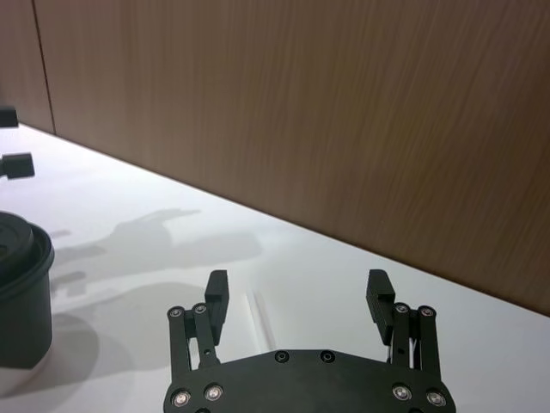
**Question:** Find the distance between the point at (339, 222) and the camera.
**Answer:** 443 mm

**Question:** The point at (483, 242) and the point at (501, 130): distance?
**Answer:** 124 mm

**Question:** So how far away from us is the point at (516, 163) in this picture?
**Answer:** 325 mm

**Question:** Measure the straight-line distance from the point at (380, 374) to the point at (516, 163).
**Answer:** 311 mm

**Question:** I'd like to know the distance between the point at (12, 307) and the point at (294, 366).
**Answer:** 182 mm

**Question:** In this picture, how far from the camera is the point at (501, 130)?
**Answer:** 319 mm

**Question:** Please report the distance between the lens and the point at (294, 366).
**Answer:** 109 mm

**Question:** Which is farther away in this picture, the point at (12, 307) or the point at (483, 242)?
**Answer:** The point at (483, 242)

